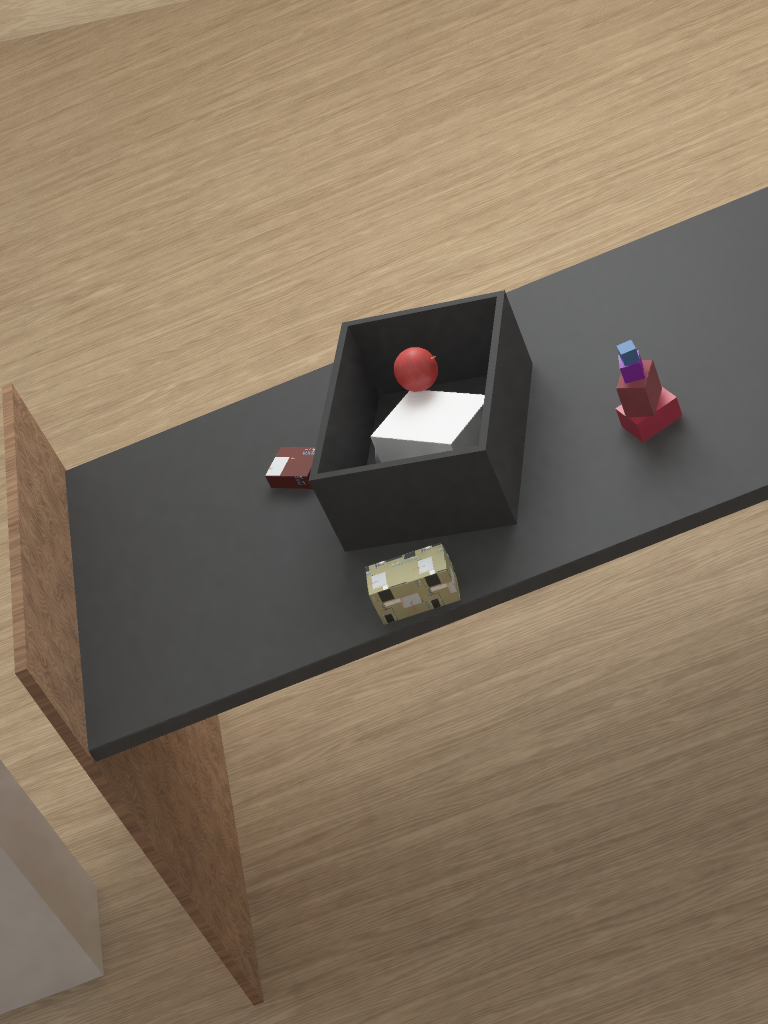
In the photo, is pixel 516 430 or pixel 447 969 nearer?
pixel 516 430

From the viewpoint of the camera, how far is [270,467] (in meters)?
3.359

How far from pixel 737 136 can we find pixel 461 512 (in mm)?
2268

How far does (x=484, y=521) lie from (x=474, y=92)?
2776 millimetres

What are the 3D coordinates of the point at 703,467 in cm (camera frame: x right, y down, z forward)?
(51.0, -7.1, 303.4)

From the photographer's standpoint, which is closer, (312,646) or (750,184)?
(312,646)

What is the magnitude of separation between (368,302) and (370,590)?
2.125 m

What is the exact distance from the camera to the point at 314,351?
493.0 centimetres

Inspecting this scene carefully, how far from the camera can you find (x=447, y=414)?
315.3 centimetres

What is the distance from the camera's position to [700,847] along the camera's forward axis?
3445 millimetres

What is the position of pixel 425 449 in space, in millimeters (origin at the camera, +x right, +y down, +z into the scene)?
(68, -103, 3122)

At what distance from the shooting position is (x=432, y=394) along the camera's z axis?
3.217 meters

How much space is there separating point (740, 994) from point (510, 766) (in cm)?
70.3

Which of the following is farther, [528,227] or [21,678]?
[528,227]

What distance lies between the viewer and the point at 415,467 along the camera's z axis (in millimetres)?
3024

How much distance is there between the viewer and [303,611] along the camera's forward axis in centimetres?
311.4

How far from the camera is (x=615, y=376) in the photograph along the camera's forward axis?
3265 mm
